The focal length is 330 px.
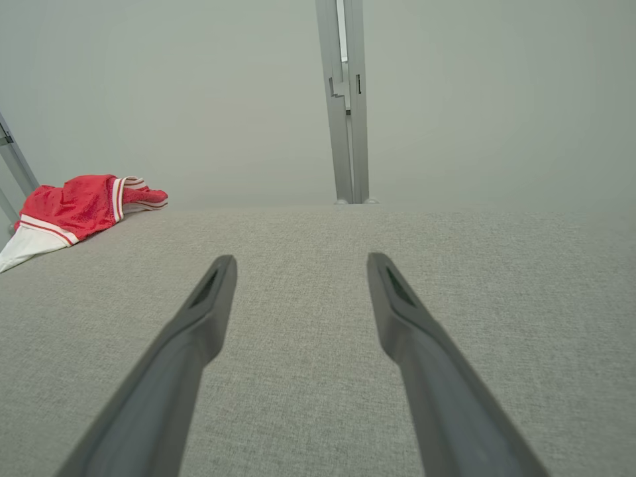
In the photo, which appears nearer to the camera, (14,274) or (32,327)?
(32,327)

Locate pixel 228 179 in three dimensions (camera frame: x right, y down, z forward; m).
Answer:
(-0.224, -0.148, 0.809)

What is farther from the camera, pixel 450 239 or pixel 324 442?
pixel 450 239

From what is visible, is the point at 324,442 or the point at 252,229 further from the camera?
the point at 252,229

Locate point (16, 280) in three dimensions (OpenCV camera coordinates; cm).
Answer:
(-38.6, 5.4, 37.9)

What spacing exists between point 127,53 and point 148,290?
0.66 m

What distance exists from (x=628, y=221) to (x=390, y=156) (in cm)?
42.1

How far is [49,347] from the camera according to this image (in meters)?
0.27

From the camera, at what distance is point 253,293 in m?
0.30

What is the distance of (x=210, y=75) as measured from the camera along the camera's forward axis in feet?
2.24

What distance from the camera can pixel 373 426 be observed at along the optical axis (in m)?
0.19

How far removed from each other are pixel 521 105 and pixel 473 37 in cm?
14.8

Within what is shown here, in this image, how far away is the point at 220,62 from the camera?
0.67 metres

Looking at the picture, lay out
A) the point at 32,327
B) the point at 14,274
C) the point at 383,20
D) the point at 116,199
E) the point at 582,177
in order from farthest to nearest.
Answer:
the point at 582,177
the point at 383,20
the point at 116,199
the point at 14,274
the point at 32,327

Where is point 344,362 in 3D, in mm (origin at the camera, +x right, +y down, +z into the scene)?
(18, 85, 227)

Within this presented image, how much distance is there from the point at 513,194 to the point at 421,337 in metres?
0.72

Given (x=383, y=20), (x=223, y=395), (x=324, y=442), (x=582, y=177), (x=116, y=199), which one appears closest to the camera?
(x=324, y=442)

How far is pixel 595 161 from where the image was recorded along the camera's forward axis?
2.047 feet

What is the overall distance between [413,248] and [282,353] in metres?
0.17

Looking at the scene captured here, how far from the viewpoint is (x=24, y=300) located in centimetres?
33.8

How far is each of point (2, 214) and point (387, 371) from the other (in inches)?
47.61

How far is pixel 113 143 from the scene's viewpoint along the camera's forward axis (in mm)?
826

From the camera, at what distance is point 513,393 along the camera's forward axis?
0.20 metres
